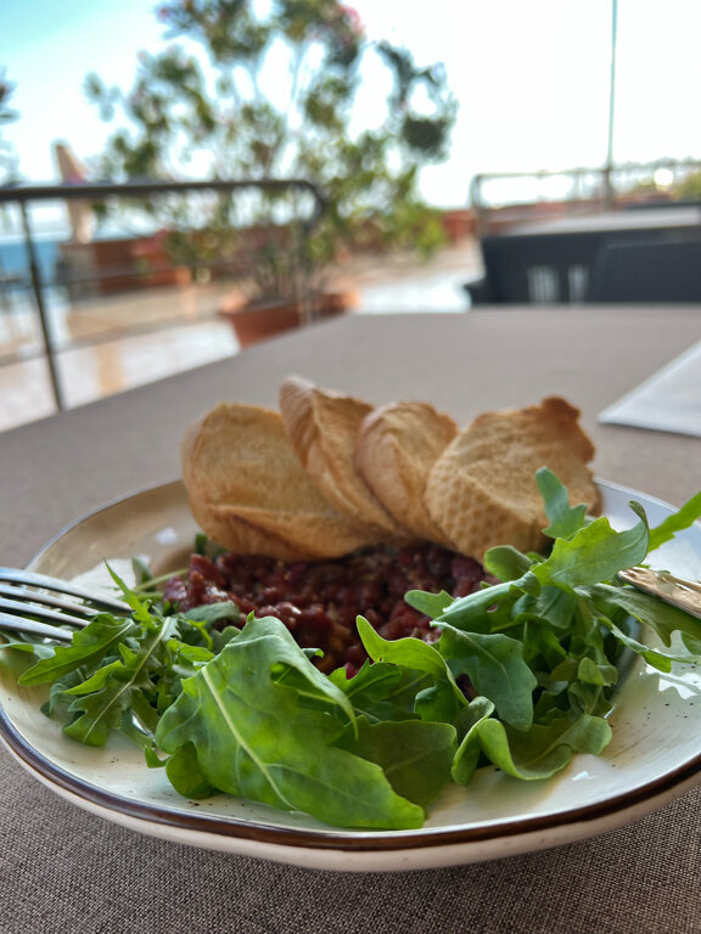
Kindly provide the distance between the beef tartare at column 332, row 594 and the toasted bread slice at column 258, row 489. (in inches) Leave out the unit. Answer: 2.4
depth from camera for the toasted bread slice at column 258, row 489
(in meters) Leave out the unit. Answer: 0.484
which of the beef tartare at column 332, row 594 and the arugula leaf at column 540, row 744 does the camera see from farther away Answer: beef tartare
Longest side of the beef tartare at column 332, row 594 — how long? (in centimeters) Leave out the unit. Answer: 11.3
